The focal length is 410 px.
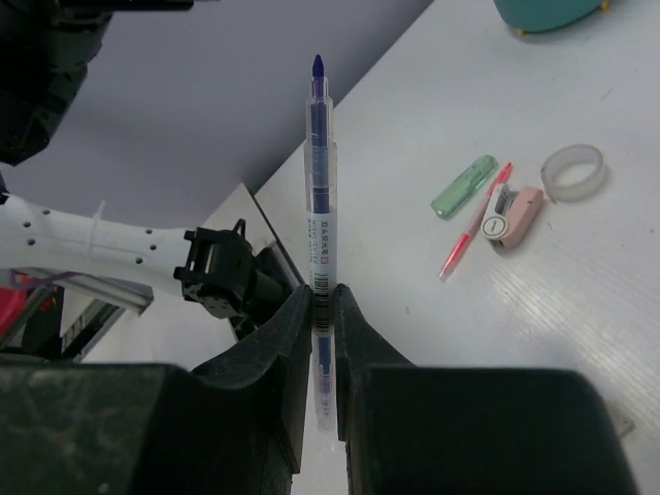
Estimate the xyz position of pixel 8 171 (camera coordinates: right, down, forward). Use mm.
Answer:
(-485, -107, 587)

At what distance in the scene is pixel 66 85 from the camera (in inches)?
9.39

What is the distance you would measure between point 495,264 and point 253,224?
404mm

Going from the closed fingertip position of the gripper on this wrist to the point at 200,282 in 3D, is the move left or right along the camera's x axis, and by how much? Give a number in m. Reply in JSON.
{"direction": "left", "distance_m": 0.139}

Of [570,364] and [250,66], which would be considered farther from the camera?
[250,66]

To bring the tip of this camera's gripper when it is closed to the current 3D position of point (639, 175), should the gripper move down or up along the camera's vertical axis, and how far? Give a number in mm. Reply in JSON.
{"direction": "up", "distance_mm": 79}

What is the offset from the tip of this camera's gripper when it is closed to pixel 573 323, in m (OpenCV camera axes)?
(0.198, 0.045, 0.178)

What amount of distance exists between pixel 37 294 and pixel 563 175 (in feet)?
4.46

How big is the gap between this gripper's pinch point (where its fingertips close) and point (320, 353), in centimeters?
2.2

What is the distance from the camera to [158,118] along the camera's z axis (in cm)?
62.9

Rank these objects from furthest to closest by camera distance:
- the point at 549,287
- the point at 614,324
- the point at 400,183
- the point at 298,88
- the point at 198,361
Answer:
the point at 298,88 > the point at 198,361 > the point at 400,183 > the point at 549,287 > the point at 614,324

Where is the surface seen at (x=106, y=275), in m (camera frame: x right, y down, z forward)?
(-0.251, 0.034, 0.434)

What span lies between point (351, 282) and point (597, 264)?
0.847 feet

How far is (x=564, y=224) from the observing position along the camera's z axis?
0.37 meters

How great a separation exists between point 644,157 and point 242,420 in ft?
1.39

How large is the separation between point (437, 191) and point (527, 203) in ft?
0.39

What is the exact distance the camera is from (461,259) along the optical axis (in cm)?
41.5

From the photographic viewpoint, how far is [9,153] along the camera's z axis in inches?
10.10

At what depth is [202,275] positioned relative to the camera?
426mm

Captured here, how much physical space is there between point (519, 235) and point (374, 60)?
0.48 m

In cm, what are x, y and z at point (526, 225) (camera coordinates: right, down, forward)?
(17.7, -1.8, 37.9)

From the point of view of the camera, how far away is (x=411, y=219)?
47.9 centimetres

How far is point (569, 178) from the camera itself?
0.38 m

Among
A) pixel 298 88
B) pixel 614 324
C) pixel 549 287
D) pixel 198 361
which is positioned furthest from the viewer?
pixel 298 88

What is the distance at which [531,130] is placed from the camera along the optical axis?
43.4 centimetres

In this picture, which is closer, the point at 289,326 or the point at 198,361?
the point at 289,326

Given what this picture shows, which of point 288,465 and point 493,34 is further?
point 493,34
